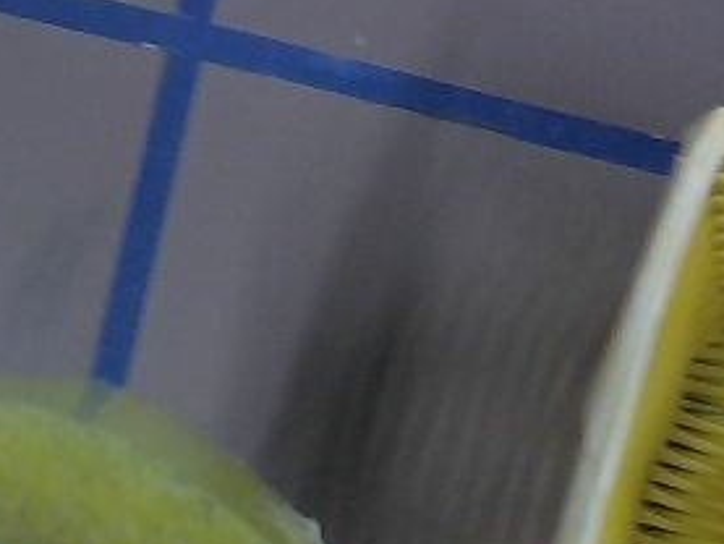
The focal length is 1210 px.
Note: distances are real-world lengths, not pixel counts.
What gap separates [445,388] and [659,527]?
0.221 feet

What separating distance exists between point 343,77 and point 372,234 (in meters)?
0.042

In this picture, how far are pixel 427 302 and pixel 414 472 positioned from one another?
0.046 m

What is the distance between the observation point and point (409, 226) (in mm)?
330

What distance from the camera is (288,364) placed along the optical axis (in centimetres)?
32.3

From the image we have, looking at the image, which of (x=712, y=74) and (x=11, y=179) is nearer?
(x=11, y=179)

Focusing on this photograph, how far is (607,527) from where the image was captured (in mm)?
275

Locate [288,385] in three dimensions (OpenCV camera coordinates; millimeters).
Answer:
(-19, 30, 322)

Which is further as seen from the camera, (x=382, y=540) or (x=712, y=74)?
(x=712, y=74)

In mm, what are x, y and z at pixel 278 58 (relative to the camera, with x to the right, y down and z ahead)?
(-23, -56, 328)

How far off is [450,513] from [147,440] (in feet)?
0.694

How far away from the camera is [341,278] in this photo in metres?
0.327

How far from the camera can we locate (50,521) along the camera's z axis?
118mm

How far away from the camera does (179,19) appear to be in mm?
325

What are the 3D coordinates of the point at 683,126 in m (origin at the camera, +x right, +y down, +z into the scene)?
(0.086, -0.038, 0.342)

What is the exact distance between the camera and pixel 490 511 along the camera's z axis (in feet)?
1.077

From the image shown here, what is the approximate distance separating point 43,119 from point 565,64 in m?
0.140

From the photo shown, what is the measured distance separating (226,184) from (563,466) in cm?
11.8

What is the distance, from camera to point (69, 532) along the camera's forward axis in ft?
0.387

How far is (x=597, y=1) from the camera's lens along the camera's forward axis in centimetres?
34.2
